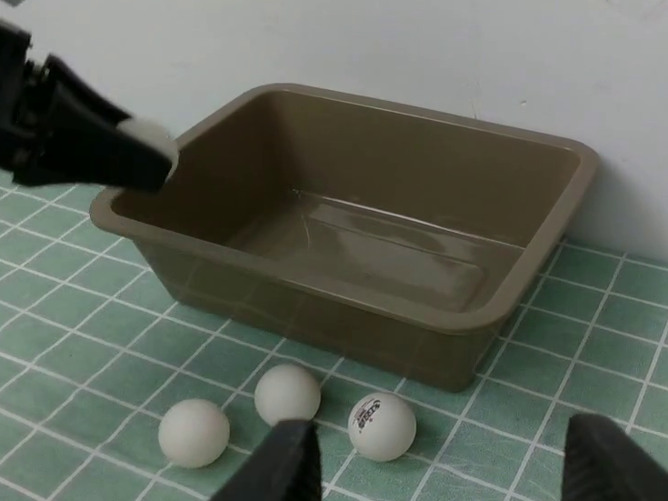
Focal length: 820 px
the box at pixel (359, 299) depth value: 0.48m
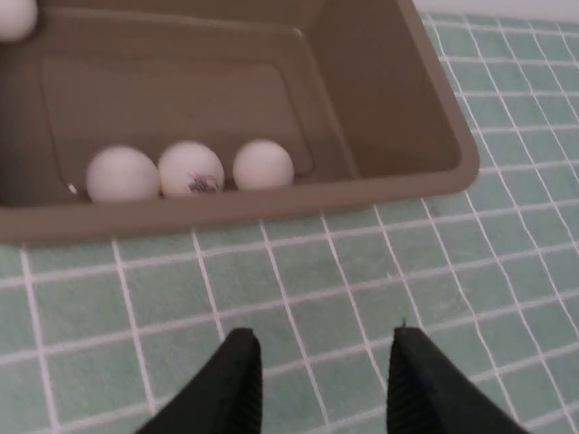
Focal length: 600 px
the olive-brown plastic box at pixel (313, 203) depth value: 0.32m
